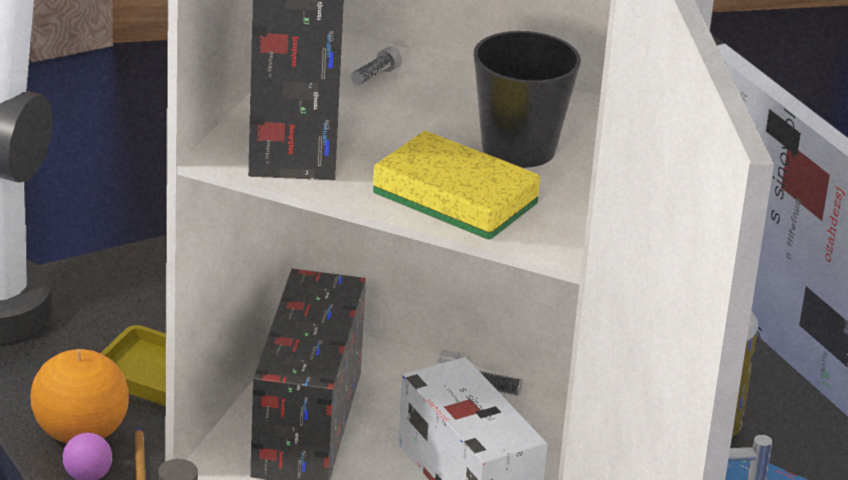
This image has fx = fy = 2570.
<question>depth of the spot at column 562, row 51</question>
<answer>Around 6.5 ft.</answer>
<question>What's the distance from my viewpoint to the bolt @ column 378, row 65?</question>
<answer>6.8 ft, roughly.</answer>
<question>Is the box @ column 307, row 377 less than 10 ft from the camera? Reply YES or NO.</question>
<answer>YES</answer>
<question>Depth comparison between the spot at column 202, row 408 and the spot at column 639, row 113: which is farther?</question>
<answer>The spot at column 202, row 408 is the farther one.</answer>
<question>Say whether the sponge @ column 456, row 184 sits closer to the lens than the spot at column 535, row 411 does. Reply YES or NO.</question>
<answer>YES</answer>
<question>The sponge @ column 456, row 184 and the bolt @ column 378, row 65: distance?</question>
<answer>~0.7 ft</answer>
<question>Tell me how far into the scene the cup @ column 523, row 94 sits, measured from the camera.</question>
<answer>Estimated at 6.3 ft.</answer>
